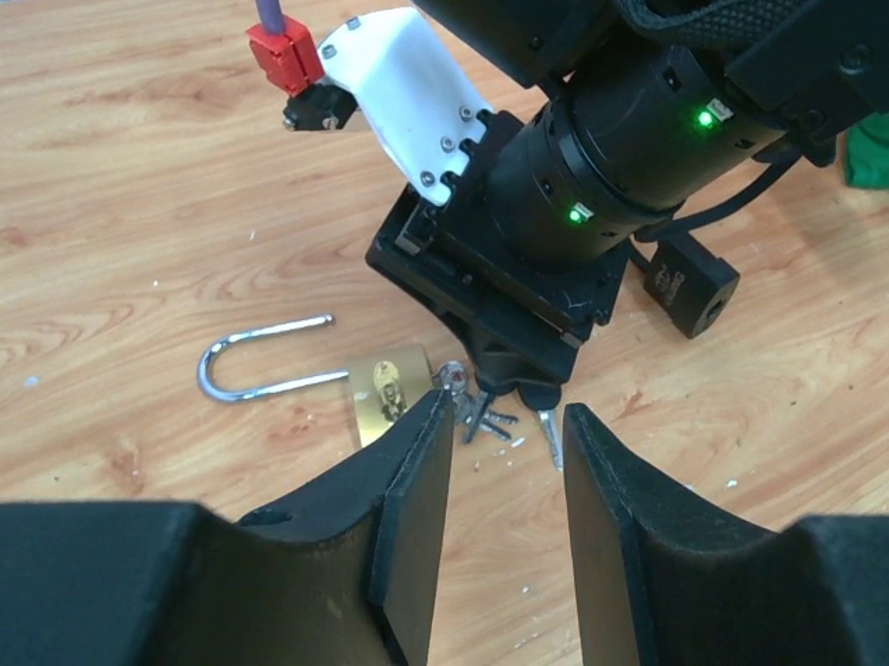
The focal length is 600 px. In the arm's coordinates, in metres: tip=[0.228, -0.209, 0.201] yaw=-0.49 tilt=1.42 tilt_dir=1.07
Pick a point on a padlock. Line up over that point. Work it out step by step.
Padlock: at (389, 374)
Spot straight below the gripper: (472, 561)
Offset right in the picture ≈ -0.052 m
Offset up in the picture ≈ 0.095 m
Picture right, in the arm's axes = (cos(yaw), sin(yaw)) = (cos(-0.49), sin(-0.49)) = (0.882, -0.471)
Picture up, in the arm's axes = (-sin(yaw), cos(yaw)) = (0.471, 0.882)
Move = offset right · picture right + offset up · picture up = -0.052 · (0.882, -0.471) + 0.095 · (0.471, 0.882) = (-0.001, 0.108) m
New position = tip + move = (0.228, -0.209) + (-0.001, 0.108) = (0.227, -0.101) m
Length of the move = √((-0.001)² + 0.108²) = 0.108 m
Lined up before moving (within 0.02 m)? 0.108 ≥ 0.02, so no
